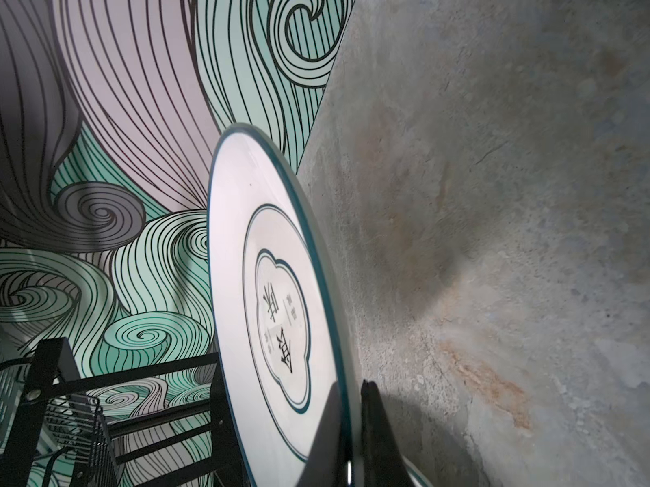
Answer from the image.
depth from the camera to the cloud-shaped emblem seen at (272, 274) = 156 mm
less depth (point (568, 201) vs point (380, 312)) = point (568, 201)
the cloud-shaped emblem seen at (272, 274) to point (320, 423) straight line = 89 mm
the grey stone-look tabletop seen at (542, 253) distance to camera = 123 mm
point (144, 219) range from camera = 428 mm
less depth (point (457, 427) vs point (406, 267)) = point (457, 427)
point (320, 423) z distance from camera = 77 mm
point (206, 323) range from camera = 656 mm
